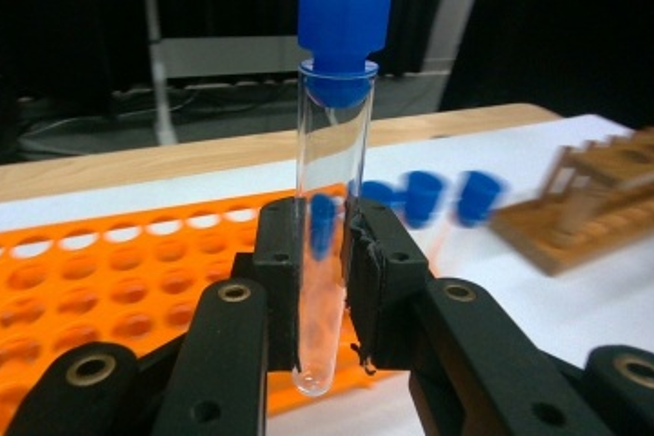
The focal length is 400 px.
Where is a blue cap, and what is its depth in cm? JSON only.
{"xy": [482, 189], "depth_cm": 15.0}
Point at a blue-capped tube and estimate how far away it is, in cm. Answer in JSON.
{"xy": [342, 33], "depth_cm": 5.7}
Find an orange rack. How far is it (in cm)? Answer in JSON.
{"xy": [35, 291], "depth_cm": 18.4}
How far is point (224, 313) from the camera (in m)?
0.07
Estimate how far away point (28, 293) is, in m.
0.18
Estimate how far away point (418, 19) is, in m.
2.36
